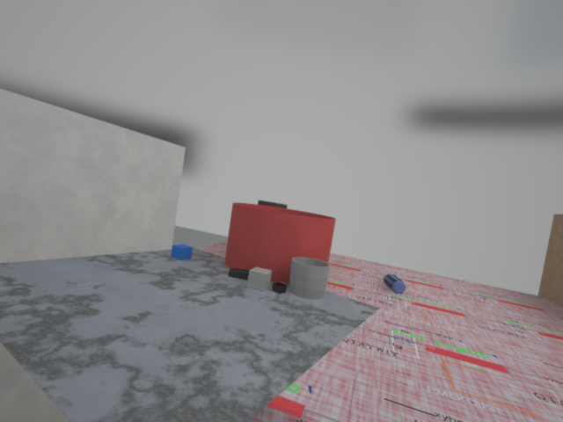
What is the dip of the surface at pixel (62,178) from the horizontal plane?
90°
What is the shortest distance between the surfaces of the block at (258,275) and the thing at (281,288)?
0.6 cm
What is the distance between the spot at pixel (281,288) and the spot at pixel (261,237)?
9.6 cm
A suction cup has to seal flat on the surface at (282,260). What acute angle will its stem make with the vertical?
90°
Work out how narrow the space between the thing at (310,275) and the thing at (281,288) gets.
0.7 cm
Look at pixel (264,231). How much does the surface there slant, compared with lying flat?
90°
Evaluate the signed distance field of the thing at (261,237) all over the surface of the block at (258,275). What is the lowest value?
3.1 cm
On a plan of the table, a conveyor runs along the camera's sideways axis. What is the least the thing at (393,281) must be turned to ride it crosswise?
1°
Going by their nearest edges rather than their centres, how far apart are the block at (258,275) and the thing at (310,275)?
2.8 cm
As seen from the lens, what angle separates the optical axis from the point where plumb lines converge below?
87°
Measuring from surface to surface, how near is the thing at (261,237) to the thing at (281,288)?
3.6 cm
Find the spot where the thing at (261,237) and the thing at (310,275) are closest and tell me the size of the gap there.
1.4 cm
